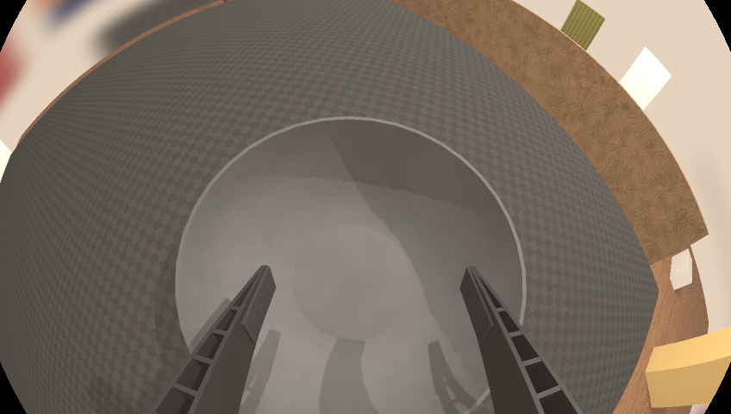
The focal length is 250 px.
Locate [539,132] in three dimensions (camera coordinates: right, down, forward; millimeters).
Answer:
(241, -103, 273)

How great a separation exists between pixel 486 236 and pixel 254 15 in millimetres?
569

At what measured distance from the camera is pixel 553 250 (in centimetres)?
19.1

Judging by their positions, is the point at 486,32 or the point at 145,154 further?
the point at 486,32

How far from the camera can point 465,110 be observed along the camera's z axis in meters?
0.27

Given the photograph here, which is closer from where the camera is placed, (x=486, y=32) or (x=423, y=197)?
(x=423, y=197)

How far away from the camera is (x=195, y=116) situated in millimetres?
222

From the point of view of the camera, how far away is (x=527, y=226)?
20.0cm

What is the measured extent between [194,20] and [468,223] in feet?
2.34

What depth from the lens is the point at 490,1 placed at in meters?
0.36

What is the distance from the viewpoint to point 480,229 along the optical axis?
6.08 inches

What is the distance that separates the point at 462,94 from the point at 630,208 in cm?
42.3

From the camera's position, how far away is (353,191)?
0.18m

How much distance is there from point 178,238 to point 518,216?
302 millimetres

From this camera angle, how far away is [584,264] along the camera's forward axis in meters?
0.19

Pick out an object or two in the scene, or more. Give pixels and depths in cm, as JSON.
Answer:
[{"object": "bowl", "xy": [352, 267], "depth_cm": 16.5}]

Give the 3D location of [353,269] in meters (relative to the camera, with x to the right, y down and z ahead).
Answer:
(-0.009, 0.042, 0.164)
